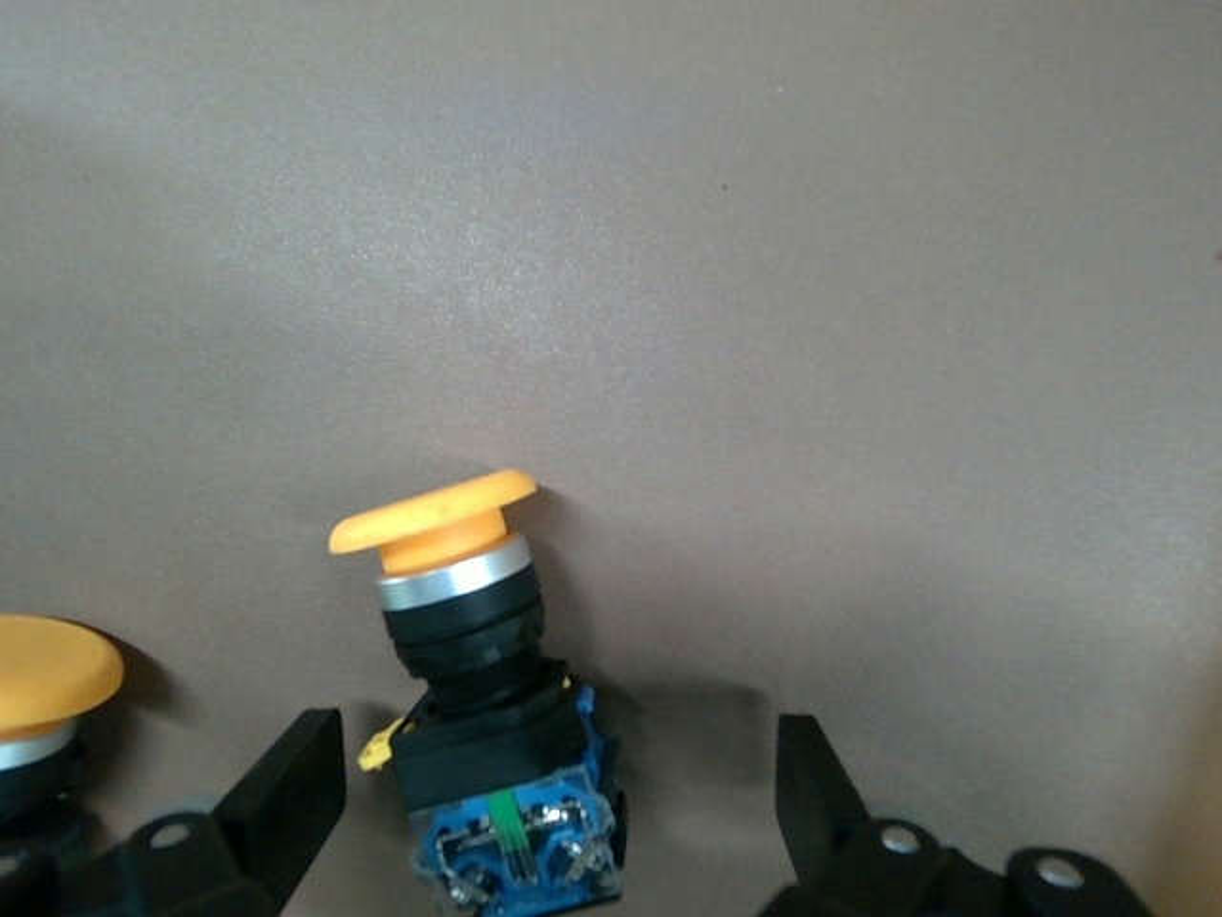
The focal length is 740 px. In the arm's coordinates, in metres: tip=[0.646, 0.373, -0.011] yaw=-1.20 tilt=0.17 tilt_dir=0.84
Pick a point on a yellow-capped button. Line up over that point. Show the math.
Yellow-capped button: pixel (62, 667)
Where the gripper would land: (567, 730)
Offset right in the picture ≈ -0.097 m
Offset up in the picture ≈ 0.019 m
Picture right, in the arm's axes = (cos(yaw), sin(yaw)) = (cos(-1.20), sin(-1.20)) = (0.362, -0.932)
Picture up, in the arm's axes = (-sin(yaw), cos(yaw)) = (0.932, 0.362)
Move = offset right × picture right + offset up × picture up = -0.097 × (0.362, -0.932) + 0.019 × (0.932, 0.362) = (-0.017, 0.097) m
Goal = tip + move = (0.646, 0.373) + (-0.017, 0.097) = (0.629, 0.470) m
Distance to move = √((-0.017)² + 0.097²) = 0.098 m
Already lined up (within 0.02 m)? 0.098 ≥ 0.02, so no
